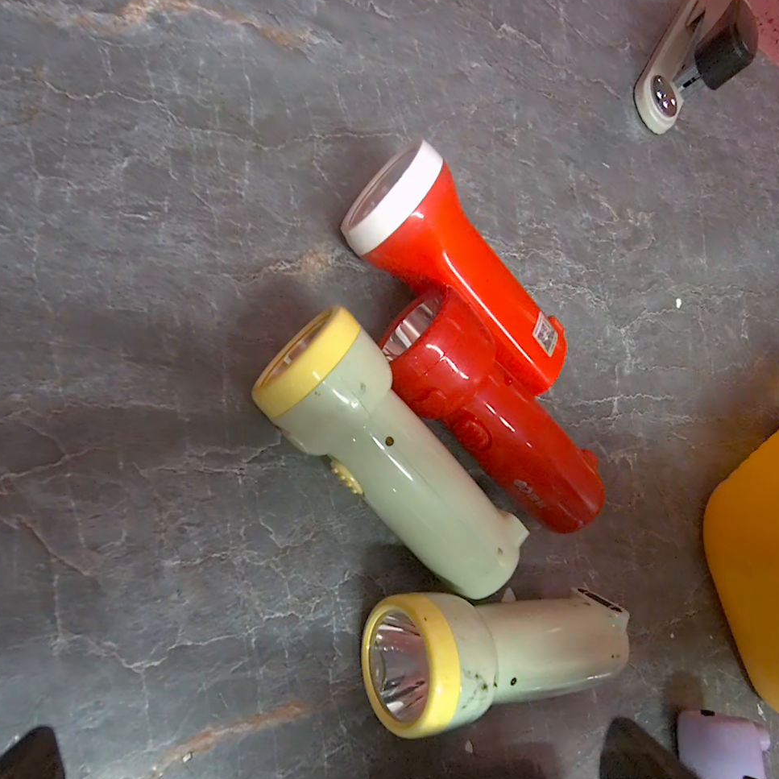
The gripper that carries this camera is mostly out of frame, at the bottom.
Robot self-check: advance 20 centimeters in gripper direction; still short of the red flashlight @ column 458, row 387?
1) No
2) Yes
1

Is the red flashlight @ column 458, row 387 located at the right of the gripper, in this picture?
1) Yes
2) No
1

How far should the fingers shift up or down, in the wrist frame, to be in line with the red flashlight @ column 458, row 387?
up 1.0 centimeters

